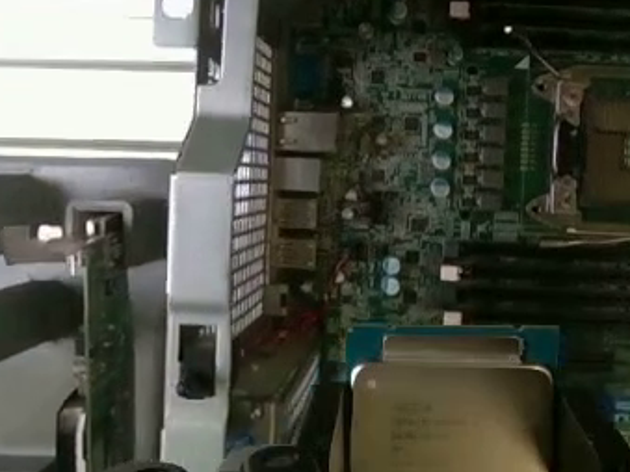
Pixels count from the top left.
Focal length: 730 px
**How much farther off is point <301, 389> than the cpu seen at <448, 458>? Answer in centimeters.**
14.6 centimeters

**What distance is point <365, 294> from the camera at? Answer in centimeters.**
34.3 centimeters

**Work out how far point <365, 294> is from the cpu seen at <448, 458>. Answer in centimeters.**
20.5 centimeters

